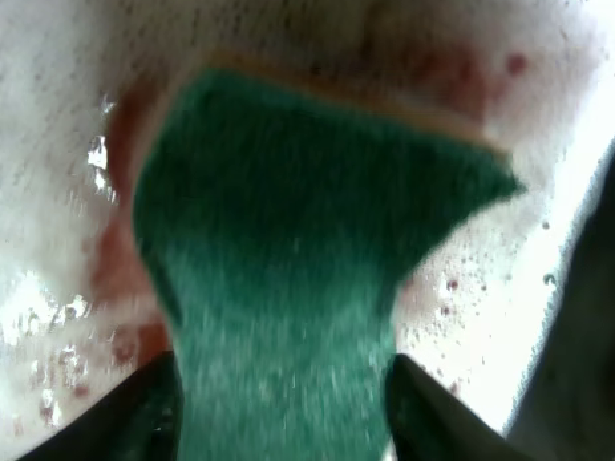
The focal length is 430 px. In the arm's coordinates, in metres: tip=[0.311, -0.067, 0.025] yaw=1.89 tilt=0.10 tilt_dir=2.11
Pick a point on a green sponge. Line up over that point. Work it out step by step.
Green sponge: pixel (300, 197)
Spot straight below the gripper: (278, 375)
Offset right in the picture ≈ 0.004 m
Offset up in the picture ≈ 0.041 m
Picture right, in the arm's axes = (cos(yaw), sin(yaw)) = (cos(1.89), sin(1.89)) = (-0.314, 0.949)
Picture up, in the arm's axes = (-sin(yaw), cos(yaw)) = (-0.949, -0.314)
Move = offset right · picture right + offset up · picture up = 0.004 · (-0.314, 0.949) + 0.041 · (-0.949, -0.314) = (-0.040, -0.009) m
Target = tip + move = (0.311, -0.067) + (-0.040, -0.009) = (0.271, -0.076) m
Distance to move = √((-0.040)² + (-0.009)²) = 0.041 m
Lined up before the move (within 0.02 m)? 0.041 ≥ 0.02, so no
